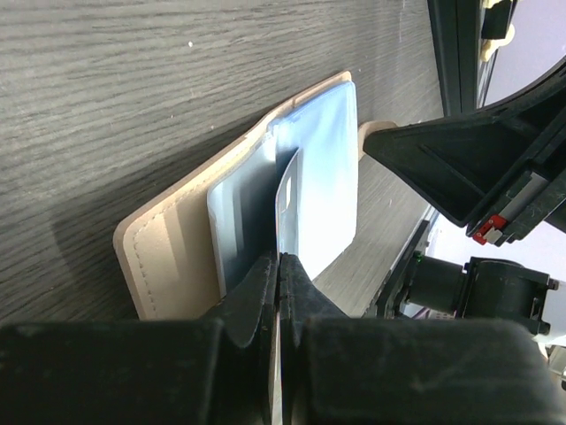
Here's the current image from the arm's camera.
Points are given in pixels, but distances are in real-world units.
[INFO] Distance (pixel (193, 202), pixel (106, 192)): 2.7 centimetres
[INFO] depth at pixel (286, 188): 16.2 centimetres
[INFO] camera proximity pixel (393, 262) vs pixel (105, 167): pixel (105, 167)
